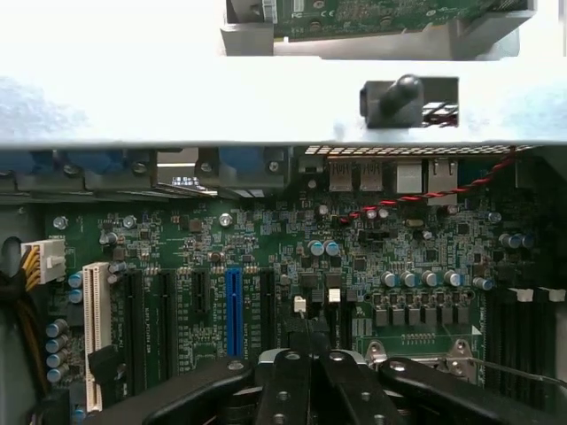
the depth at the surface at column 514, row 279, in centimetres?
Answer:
22.6
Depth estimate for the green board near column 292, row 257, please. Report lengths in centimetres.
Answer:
22.1
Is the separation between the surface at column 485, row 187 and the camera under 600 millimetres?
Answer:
Yes.
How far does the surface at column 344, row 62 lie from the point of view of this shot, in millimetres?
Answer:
68
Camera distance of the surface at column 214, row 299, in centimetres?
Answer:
22.0
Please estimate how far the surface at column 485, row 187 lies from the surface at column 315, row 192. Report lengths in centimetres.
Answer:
11.1
